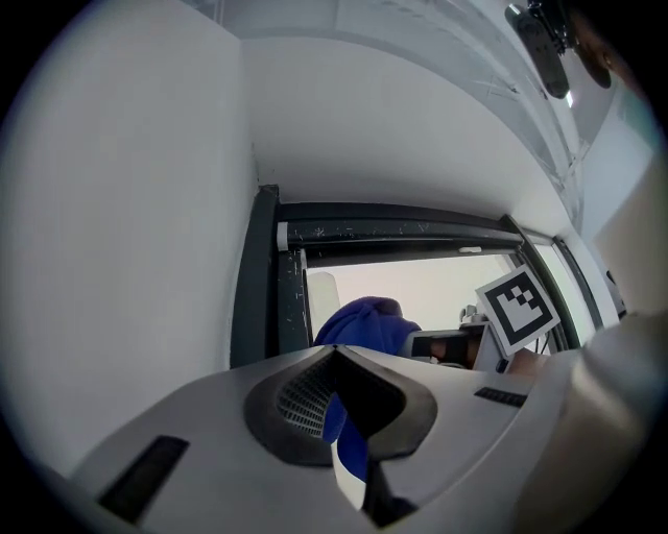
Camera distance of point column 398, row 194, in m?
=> 0.346
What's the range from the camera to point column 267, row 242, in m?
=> 0.202
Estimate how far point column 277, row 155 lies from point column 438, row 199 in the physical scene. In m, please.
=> 0.413
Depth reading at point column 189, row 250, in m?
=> 0.089
